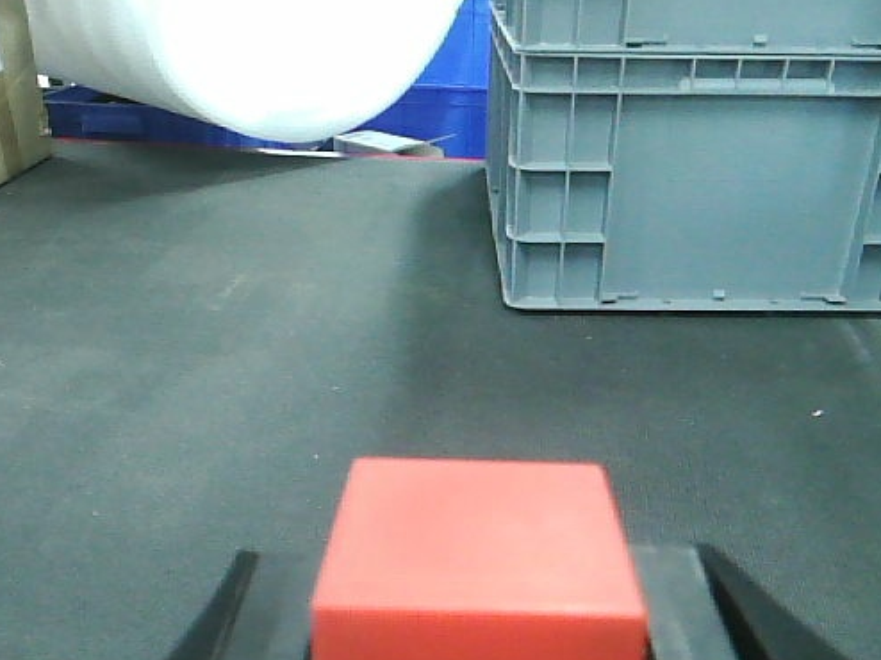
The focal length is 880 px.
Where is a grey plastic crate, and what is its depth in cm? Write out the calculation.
Position in the image: (732, 138)
Opposite edges: (724, 309), (744, 57)
Size in the image = sqrt((744 - 724)^2 + (309 - 57)^2) = 253 px
Physical size: about 22.0 cm
Depth = focal length * physical size / size in the image = 880 * 22.0 / 253 = 76.5 cm
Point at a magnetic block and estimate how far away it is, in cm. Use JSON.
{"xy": [477, 646], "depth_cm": 8.8}
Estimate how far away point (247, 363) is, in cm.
73.1
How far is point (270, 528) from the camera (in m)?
0.530
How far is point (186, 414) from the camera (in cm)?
65.1
